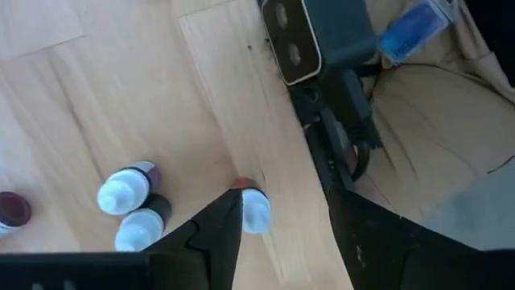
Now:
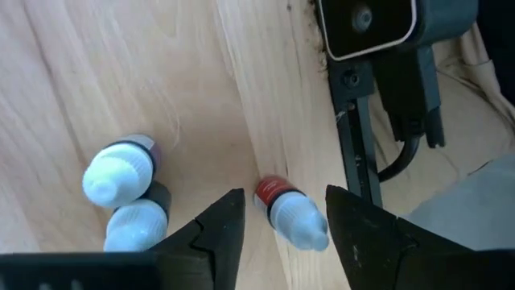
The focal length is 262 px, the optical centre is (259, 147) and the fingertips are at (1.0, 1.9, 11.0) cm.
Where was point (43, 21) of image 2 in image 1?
[70, 86]
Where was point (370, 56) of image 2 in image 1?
[310, 81]
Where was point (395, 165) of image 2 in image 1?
[359, 166]
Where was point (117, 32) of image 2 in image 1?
[119, 87]
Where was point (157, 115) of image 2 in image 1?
[155, 145]
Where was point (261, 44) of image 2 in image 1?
[230, 79]
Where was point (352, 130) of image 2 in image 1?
[320, 138]
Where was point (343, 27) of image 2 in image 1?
[286, 60]
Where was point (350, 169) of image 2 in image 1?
[323, 172]
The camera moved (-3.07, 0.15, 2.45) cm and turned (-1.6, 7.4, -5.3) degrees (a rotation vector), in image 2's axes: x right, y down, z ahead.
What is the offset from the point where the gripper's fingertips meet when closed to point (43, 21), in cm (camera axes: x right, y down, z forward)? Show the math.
In image 1: (70, 86)
Lens distortion: small
Corrected for the turn = (70, 86) rotated by (1.6, -7.4, 5.3) degrees = (19, 50)
Disparity in y = 50 − 21 = 29 px
Pixels from centre = 50 − 147 = -97 px
Depth = (focal length × move down − pixels from centre × move ahead) ÷ disparity = (262 × 0.15 − (-97) × 2.45) ÷ 29 = (39.3 − (-237.65)) ÷ 29 = 276.95 ÷ 29 = 9.5 cm
Right of the camera ≈ -8.0 cm
Down from the camera ≈ -4.7 cm
From the fingertips = (right, down, depth) − fingertips = (-8.0, -4.7, 9.5) − (1.0, 1.9, 11.0) = (-9.0, -6.6, -1.5) cm
Between the fingers? no
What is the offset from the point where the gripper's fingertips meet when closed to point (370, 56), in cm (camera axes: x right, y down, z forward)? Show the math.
In image 1: (310, 81)
Lens distortion: small
Corrected for the turn = (310, 81) rotated by (1.6, -7.4, 5.3) degrees = (282, 78)
Disparity in x = 282 − 370 = -88 px
Pixels from centre = 282 − 259 = 23 px
Depth = (focal length × move right − pixels from centre × move ahead) ÷ disparity = (262 × (-3.07) − 23 × 2.45) ÷ (-88) = (-804.34 − 56.35) ÷ (-88) = -860.69 ÷ (-88) = 9.8 cm
Right of the camera = (x − centre x) × depth ÷ focal length = (370 − 259) × 9.8 ÷ 262 = 4.2 cm
Down from the camera = (y − centre y) × depth ÷ focal length = (56 − 147) × 9.8 ÷ 262 = -3.4 cm
From the fingertips = (right, down, depth) − fingertips = (4.2, -3.4, 9.8) − (1.0, 1.9, 11.0) = (3.2, -5.3, -1.2) cm
Between the fingers? no
